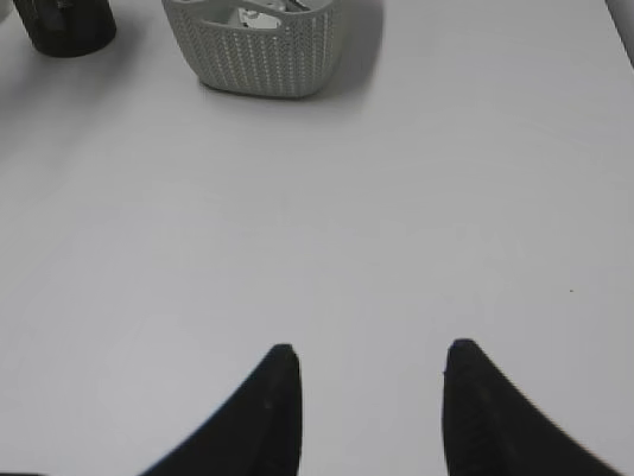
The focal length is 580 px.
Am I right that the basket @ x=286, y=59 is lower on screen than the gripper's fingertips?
No
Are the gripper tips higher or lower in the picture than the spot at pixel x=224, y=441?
Higher
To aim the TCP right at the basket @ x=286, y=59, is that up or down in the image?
Up
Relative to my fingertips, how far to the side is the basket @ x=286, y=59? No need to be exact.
Left 0.07 m
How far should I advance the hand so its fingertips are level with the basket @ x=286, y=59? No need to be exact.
0.41 m
